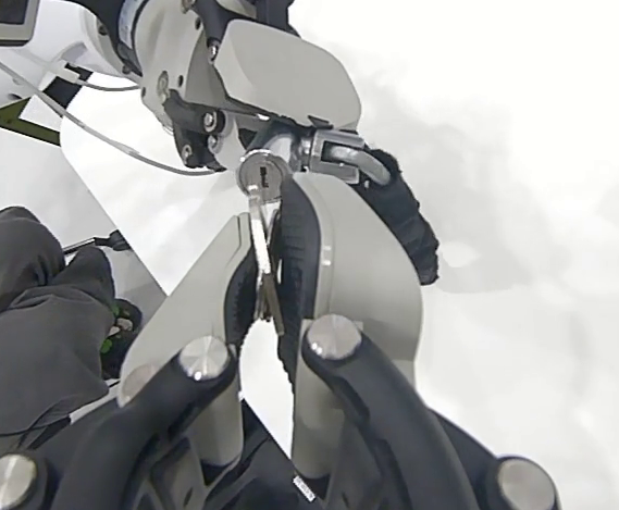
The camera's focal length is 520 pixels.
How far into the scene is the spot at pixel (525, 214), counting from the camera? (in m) 0.413
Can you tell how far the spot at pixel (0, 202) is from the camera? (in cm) 152.6
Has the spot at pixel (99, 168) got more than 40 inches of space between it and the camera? No
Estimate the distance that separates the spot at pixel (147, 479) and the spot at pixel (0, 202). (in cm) 174.3
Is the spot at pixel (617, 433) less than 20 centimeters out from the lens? No
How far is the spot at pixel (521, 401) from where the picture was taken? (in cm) 40.6
